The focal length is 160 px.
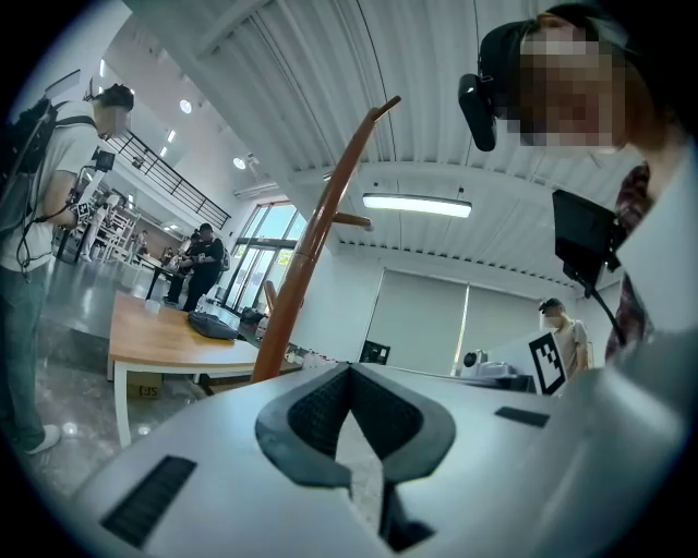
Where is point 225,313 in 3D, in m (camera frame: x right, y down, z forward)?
(-3.938, 1.053, 4.496)

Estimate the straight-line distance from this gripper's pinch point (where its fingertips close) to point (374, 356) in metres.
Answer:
2.529

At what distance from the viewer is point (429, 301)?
121.93 inches

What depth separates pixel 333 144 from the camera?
1542mm

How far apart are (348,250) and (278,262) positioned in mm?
2367

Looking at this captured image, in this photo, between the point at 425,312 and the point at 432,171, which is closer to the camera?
the point at 432,171

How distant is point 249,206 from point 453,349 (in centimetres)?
867.0

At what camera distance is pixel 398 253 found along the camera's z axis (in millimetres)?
3342

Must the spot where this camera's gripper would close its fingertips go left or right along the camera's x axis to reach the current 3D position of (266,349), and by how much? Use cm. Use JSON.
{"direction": "left", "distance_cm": 11.0}

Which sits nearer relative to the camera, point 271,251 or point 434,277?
point 434,277

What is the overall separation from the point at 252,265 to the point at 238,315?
5.617ft

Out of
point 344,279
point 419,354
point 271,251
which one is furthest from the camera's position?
point 271,251

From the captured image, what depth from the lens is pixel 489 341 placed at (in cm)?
250.0

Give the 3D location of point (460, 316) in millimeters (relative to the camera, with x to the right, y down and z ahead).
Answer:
(2192, 709, 2822)

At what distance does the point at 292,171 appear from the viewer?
2029 mm

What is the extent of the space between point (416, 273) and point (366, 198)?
200.4cm

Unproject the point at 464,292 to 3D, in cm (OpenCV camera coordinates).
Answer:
(233.6, 24.7, 293.4)

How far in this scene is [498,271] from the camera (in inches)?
101.60

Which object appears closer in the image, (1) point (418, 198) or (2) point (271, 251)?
(1) point (418, 198)

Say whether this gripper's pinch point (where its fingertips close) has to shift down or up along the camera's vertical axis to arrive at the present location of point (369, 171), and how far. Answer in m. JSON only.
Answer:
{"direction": "up", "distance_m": 1.295}

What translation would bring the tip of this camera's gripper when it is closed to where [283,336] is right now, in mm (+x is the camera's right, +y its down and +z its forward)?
(-90, 17, 82)

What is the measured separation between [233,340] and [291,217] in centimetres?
502.5

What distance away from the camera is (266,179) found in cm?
557.2

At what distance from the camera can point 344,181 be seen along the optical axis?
0.845ft

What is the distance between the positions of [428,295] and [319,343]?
2.431 metres

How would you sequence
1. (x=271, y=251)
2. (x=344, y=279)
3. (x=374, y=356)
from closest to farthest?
(x=374, y=356)
(x=344, y=279)
(x=271, y=251)

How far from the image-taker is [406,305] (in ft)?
10.458
